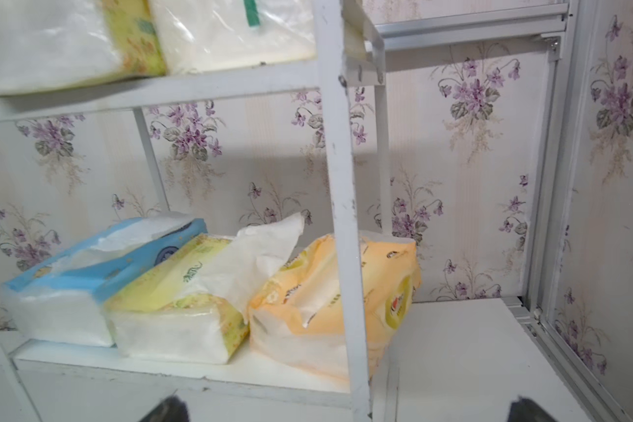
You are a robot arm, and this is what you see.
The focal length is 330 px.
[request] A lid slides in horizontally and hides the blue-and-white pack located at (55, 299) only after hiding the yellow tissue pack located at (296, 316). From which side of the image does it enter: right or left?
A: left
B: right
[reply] B
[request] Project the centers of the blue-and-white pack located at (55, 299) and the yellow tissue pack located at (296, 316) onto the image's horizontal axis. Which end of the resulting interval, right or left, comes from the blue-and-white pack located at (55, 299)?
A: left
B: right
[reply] A
